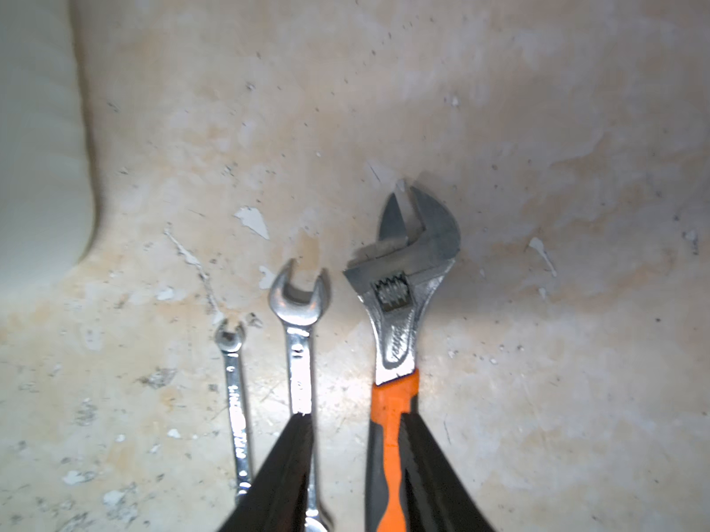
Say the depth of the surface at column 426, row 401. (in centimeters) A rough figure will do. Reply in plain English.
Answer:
The surface at column 426, row 401 has a depth from the camera of 16 centimeters.
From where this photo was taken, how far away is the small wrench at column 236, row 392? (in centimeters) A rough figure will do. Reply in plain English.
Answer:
Seen from the camera, the small wrench at column 236, row 392 lies at a depth of 16 centimeters.
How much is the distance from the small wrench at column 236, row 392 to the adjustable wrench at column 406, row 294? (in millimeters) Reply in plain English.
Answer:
The small wrench at column 236, row 392 and the adjustable wrench at column 406, row 294 sit about 105 millimeters from each other.
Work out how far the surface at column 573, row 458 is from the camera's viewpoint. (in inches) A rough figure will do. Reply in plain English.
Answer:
From the lens, the surface at column 573, row 458 is about 6 inches away.
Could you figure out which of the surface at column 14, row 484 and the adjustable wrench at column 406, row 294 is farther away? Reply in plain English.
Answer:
Of the pair the surface at column 14, row 484 and the adjustable wrench at column 406, row 294, the one farther out is the surface at column 14, row 484.
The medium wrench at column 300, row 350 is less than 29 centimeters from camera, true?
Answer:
yep
